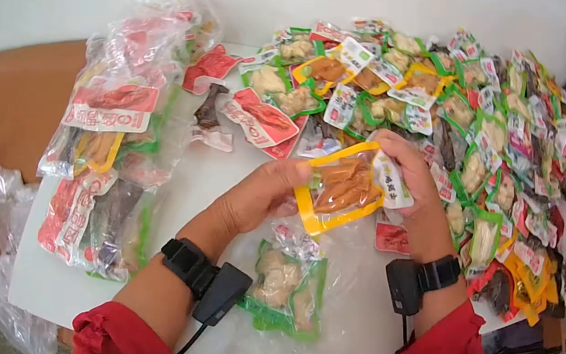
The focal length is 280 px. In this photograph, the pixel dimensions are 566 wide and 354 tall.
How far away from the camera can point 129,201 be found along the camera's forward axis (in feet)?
0.957

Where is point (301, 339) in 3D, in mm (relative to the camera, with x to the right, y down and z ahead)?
(19, 173, 264)

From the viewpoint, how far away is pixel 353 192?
0.299 meters

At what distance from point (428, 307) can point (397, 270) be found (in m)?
0.068

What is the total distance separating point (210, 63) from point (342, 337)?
503 mm

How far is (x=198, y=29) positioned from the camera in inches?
18.61

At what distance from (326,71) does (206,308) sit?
419 millimetres

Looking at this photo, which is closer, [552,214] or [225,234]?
[225,234]

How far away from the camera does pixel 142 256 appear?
11.31 inches

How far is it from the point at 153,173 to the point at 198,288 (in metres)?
0.148

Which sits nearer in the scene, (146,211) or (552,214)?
(146,211)

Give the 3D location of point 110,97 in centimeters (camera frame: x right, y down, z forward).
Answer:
(-22.4, -10.5, 30.7)

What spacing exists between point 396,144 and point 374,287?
0.186 metres

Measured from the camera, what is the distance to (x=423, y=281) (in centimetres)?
29.2

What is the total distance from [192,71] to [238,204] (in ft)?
1.097

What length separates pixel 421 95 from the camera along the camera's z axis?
1.446 feet

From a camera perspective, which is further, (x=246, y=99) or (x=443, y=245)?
(x=246, y=99)

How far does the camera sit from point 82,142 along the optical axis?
0.932 ft

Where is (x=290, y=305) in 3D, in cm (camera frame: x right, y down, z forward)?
(0.8, 14.6, 29.7)

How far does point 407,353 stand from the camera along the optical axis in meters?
0.266

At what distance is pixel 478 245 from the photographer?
0.370 meters
